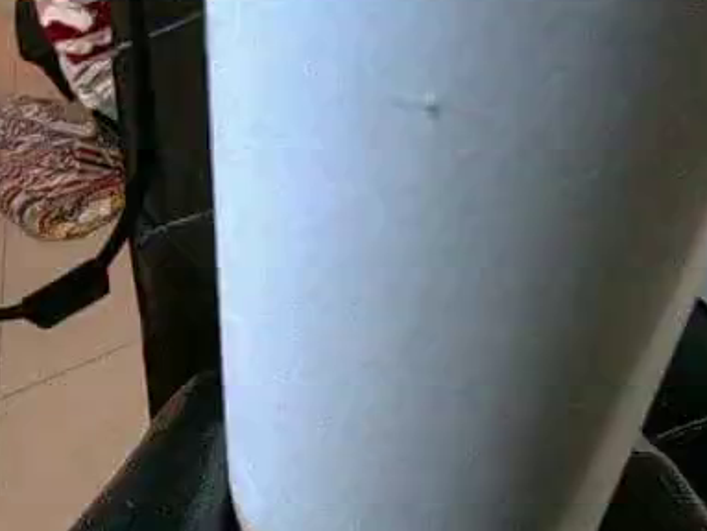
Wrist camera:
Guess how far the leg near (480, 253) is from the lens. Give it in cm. 4.7 centimetres or so.
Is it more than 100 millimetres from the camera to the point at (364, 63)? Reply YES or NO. NO
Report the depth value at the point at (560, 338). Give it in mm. About 50 millimetres.
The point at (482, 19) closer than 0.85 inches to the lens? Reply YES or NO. NO
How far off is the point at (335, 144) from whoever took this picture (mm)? The depth is 46 millimetres.
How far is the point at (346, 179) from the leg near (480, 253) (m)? Roughly 0.010 metres in a straight line.
